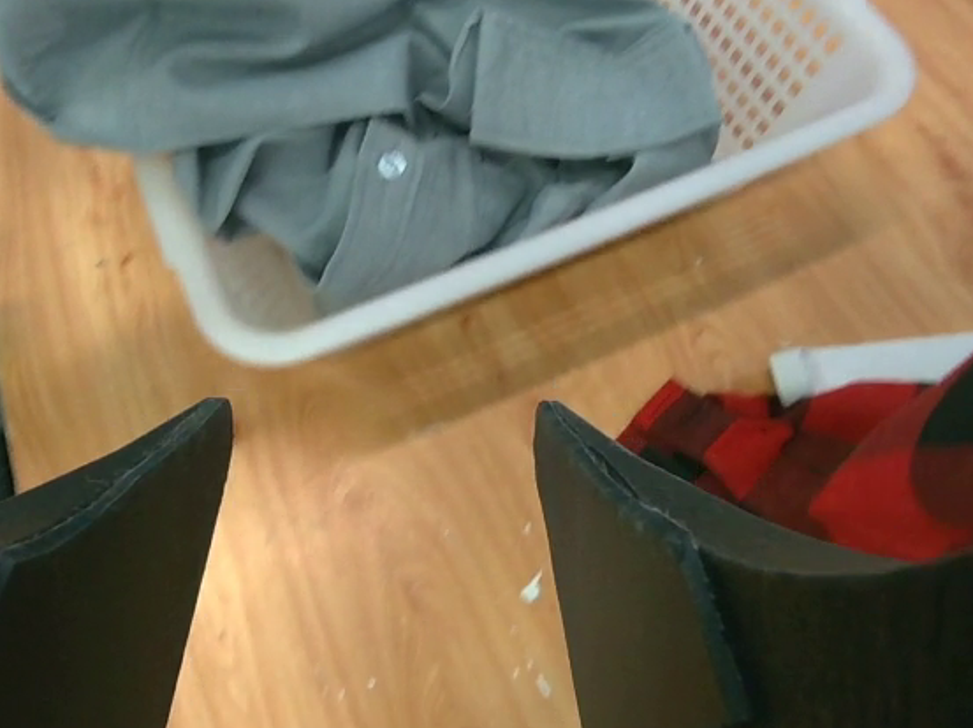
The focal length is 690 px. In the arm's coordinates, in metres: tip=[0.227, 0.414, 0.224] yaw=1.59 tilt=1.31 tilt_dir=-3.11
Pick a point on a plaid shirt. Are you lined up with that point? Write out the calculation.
Plaid shirt: pixel (866, 465)
Spot straight below the gripper: (413, 549)
Gap right in the picture ~ 0.133 m
Gap up in the picture ~ 0.000 m
Picture right, in the arm's axes = (cos(yaw), sin(yaw)) = (cos(1.59), sin(1.59)) = (-0.019, 1.000)
Picture up, in the arm's axes = (-sin(yaw), cos(yaw)) = (-1.000, -0.019)
Move = gap right * picture right + gap up * picture up = 0.133 * (-0.019, 1.000) + 0.000 * (-1.000, -0.019) = (-0.003, 0.133) m
Goal = tip + move = (0.227, 0.414) + (-0.003, 0.133) = (0.224, 0.547) m
Distance to move = sqrt((-0.003)**2 + 0.133**2) = 0.133 m
Lined up (within 0.02 m)? 0.133 >= 0.02, so no
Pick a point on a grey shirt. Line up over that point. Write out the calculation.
Grey shirt: pixel (398, 94)
Spot straight below the gripper: (413, 549)
Gap right in the picture ~ -0.002 m
Gap up in the picture ~ 0.169 m
Picture right, in the arm's axes = (cos(yaw), sin(yaw)) = (cos(1.59), sin(1.59)) = (-0.019, 1.000)
Picture up, in the arm's axes = (-sin(yaw), cos(yaw)) = (-1.000, -0.019)
Move = gap right * picture right + gap up * picture up = -0.002 * (-0.019, 1.000) + 0.169 * (-1.000, -0.019) = (-0.169, -0.005) m
Goal = tip + move = (0.227, 0.414) + (-0.169, -0.005) = (0.058, 0.409) m
Distance to move = sqrt((-0.169)**2 + (-0.005)**2) = 0.169 m
Lined up to begin with (within 0.02 m)? 0.169 >= 0.02, so no
